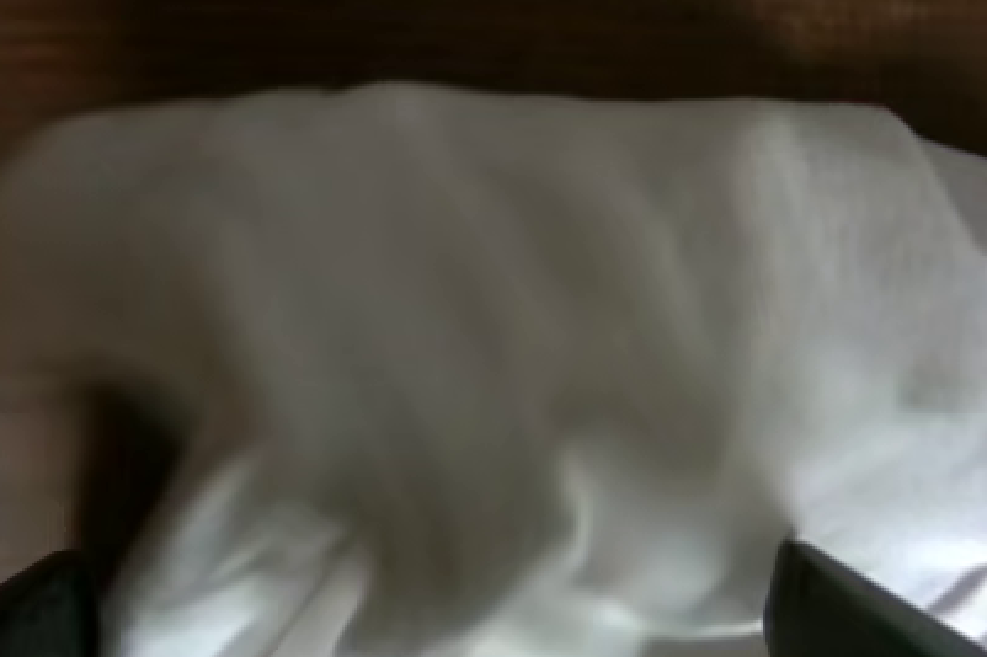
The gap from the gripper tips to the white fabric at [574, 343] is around 1.3 inches.
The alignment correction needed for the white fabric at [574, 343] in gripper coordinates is 0.6 inches to the right and 1.1 inches up.
